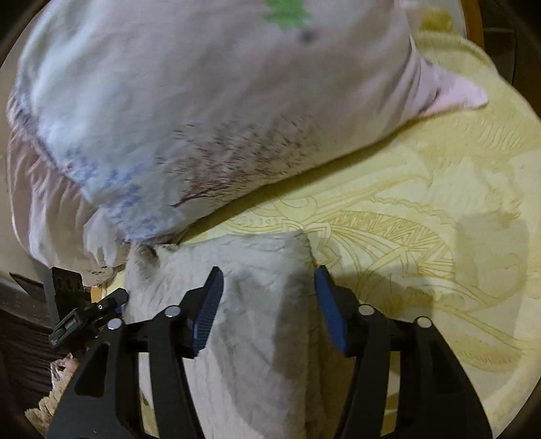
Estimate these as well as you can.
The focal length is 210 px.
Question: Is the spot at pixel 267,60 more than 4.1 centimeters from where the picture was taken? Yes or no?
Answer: Yes.

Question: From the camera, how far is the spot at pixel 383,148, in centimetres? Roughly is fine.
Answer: 14

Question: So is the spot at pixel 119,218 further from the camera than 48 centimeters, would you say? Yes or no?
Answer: No.

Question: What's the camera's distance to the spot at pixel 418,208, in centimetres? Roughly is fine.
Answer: 12

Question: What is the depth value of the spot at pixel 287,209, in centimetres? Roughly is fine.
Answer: 17

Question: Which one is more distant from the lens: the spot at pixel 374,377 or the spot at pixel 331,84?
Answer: spot at pixel 331,84

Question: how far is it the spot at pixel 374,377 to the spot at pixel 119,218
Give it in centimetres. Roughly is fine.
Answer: 26

